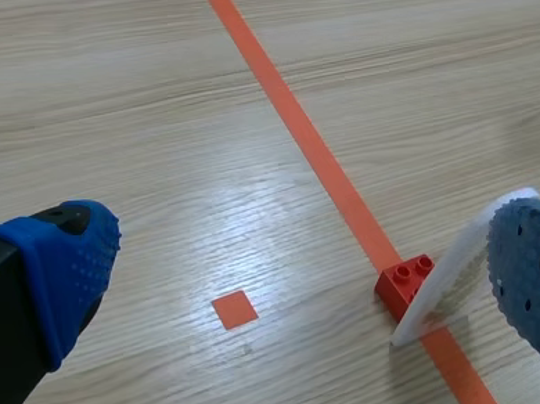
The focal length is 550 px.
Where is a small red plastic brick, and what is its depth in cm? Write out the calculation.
Position in the image: (399, 281)
Endpoints: (385, 306), (414, 258)
Size in pixels = sqrt((414 - 385)**2 + (306 - 258)**2) = 56 px
Real size ~ 3.3 cm
Distance = focal length * real size / size in pixels = 550 * 3.3 / 56 = 32.4 cm
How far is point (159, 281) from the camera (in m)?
0.31
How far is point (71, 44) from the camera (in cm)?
42.5
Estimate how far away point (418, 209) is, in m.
0.37
